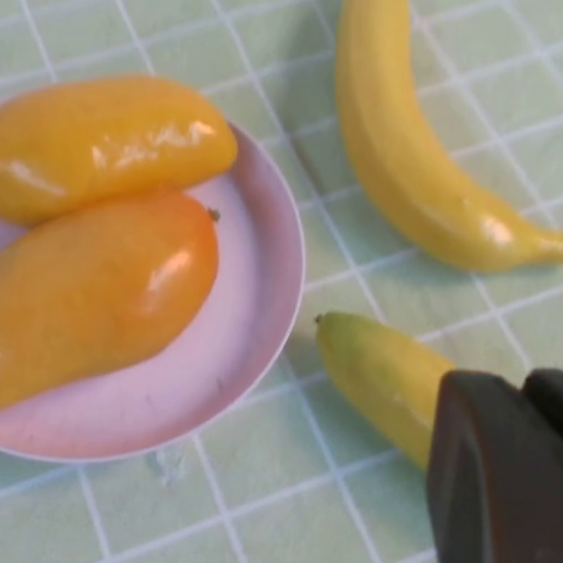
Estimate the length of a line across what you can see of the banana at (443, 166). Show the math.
Actual span ≈ 14.1 cm
Endpoints: (340, 19), (515, 267)
Span in pixels = √((515 - 340)² + (267 - 19)²) = 304 px
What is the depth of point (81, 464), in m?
0.343
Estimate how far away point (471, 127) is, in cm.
41.0
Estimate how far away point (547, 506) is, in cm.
7.8
